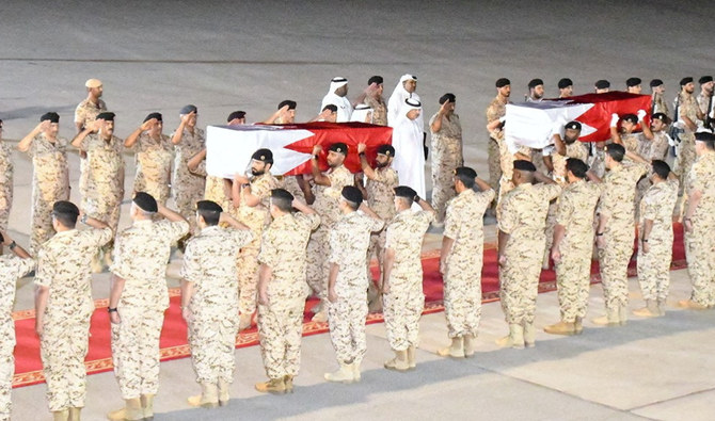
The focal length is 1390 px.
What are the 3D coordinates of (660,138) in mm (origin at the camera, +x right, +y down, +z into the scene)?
(3114, -747, 14344)

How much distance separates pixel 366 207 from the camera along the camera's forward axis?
10.0m

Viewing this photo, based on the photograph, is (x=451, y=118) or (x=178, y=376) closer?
(x=178, y=376)

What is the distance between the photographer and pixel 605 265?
37.4 feet

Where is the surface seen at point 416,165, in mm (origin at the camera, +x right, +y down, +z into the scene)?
(581, -440, 13680)

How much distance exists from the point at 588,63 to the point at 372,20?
508cm

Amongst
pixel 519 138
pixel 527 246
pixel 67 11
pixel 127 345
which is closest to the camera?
pixel 127 345

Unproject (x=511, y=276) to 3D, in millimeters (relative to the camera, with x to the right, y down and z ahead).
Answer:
(1183, 507, 10688)

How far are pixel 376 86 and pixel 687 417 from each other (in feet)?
22.5

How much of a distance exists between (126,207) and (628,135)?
5.51 meters

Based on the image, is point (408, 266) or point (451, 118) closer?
point (408, 266)

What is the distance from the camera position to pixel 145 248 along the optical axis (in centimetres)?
888

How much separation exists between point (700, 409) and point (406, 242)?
7.66 ft

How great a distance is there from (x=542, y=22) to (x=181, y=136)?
19561 mm

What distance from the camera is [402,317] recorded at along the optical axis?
10062mm

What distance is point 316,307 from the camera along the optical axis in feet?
38.1

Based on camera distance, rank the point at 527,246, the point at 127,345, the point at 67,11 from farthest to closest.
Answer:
the point at 67,11 → the point at 527,246 → the point at 127,345

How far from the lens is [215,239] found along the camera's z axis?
9078 millimetres

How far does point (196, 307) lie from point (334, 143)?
2551mm

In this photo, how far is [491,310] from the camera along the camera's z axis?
1188 cm

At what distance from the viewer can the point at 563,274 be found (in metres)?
11.1

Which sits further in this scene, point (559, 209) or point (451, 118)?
point (451, 118)

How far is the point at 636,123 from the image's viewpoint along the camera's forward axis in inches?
513
